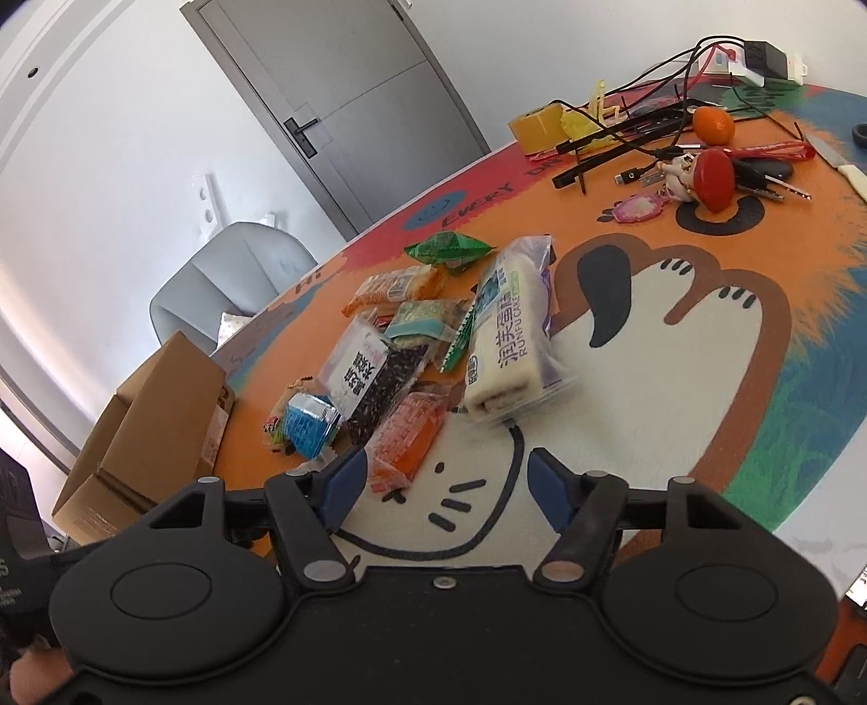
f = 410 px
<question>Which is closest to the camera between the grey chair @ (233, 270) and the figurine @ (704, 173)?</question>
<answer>It's the figurine.</answer>
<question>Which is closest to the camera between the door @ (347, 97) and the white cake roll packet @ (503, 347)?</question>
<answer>It's the white cake roll packet.</answer>
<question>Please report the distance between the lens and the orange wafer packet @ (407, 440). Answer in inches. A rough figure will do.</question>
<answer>8 in, roughly.</answer>
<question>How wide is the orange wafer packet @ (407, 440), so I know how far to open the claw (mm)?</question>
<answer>Somewhere near 27 mm.</answer>
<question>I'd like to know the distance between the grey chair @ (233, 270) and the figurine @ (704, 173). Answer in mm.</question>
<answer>They're about 1079 mm apart.</answer>
